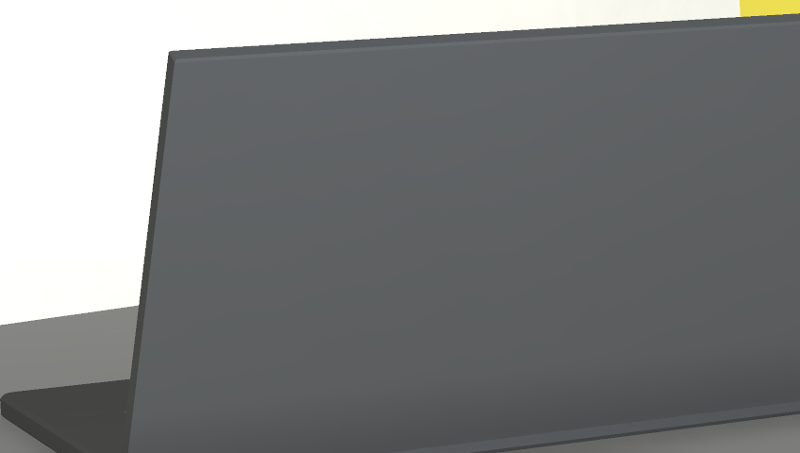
Judging by depth only, is the laptop at 461,244 nearer to the viewer than the point at 168,30? Answer: Yep.
in the picture how much farther away the point at 651,9 is than the point at 39,365
A rough figure will do. Answer: ~335 cm.
Which is nearest the camera out of the point at 143,226 and the point at 617,212? Answer: The point at 617,212.
